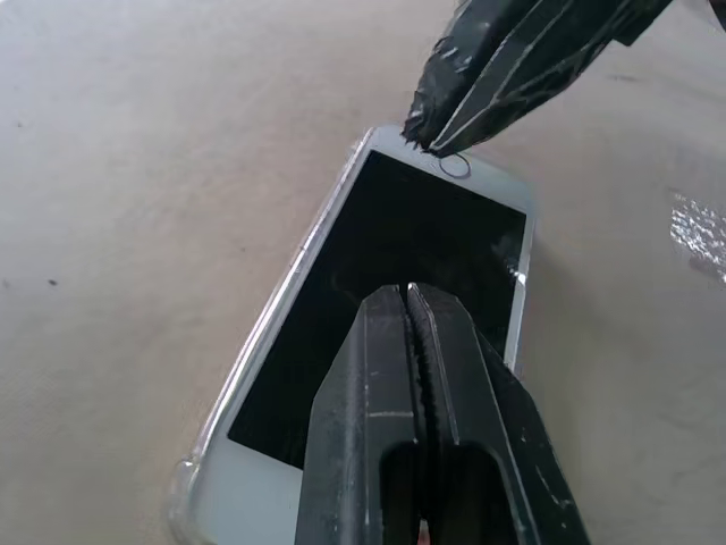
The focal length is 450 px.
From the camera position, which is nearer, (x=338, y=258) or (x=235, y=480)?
(x=235, y=480)

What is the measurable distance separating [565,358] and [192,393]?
95 mm

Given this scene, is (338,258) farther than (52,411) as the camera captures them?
Yes

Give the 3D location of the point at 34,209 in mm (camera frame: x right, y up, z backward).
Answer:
(-83, 16, -110)

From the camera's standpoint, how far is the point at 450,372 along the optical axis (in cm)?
6.3

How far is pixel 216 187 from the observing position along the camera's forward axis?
128 millimetres

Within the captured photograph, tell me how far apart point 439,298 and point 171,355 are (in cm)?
5.9

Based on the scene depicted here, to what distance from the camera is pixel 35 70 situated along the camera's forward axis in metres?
0.139

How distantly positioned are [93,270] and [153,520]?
5.8cm

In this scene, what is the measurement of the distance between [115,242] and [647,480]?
141 mm

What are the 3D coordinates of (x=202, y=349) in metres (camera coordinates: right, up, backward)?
(-0.036, -0.017, -0.100)

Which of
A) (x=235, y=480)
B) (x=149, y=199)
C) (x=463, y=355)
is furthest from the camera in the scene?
(x=149, y=199)

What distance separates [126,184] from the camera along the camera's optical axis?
121mm

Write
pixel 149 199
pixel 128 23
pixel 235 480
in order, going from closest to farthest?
1. pixel 235 480
2. pixel 149 199
3. pixel 128 23

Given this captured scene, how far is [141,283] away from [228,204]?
3.3 cm

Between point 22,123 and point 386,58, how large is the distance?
13.5 centimetres

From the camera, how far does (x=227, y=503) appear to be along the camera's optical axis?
0.082 metres

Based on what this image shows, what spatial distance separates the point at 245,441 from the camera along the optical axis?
93 millimetres

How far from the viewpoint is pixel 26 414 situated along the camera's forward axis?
84 millimetres

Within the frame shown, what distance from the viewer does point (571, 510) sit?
0.171 feet

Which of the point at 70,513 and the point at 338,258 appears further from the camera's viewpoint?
the point at 338,258

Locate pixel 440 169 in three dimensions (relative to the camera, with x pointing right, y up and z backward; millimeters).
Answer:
(24, 32, -138)

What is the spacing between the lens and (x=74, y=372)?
91 millimetres
